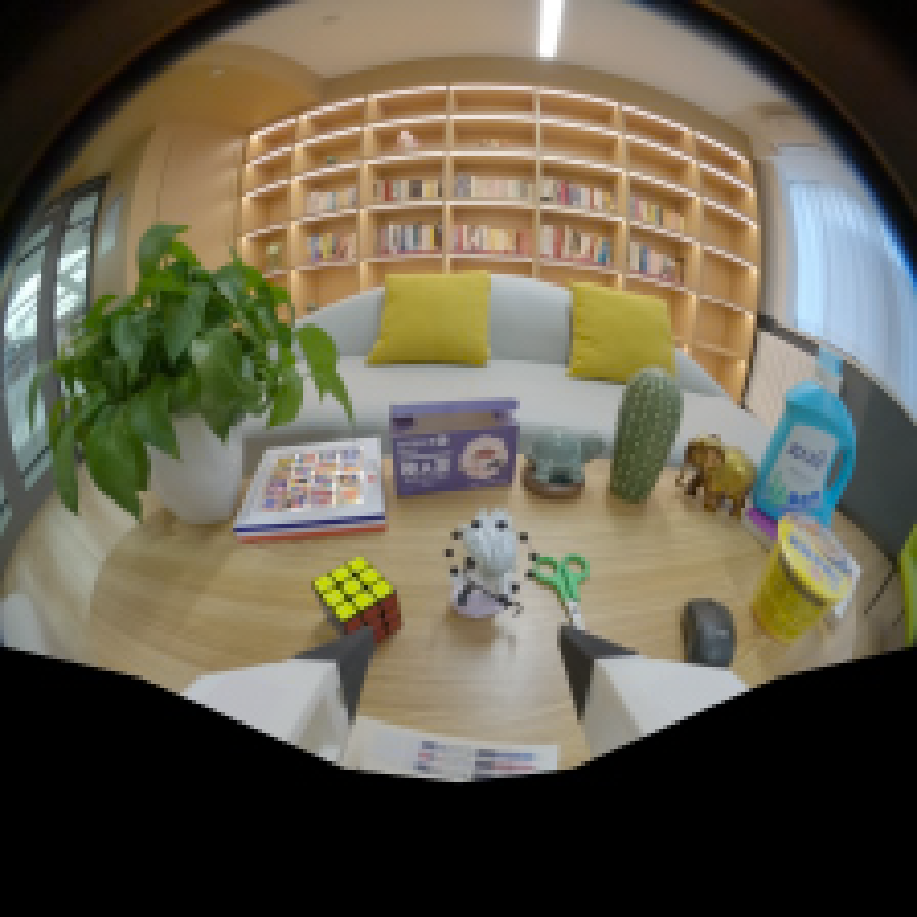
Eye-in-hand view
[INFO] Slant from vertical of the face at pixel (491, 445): 2°
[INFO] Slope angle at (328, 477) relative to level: 2°
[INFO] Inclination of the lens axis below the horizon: 31°
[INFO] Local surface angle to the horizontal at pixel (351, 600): 3°
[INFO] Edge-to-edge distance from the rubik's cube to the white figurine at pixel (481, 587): 5 centimetres
